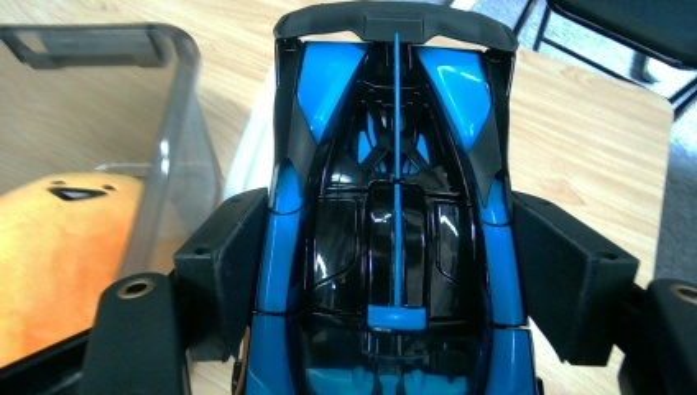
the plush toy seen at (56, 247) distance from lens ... 17.7 centimeters
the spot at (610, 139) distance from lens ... 35.7 centimeters
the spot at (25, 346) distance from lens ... 15.7 centimeters
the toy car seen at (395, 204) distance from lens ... 8.5 centimeters
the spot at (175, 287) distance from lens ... 6.6 centimeters
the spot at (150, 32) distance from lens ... 23.2 centimeters
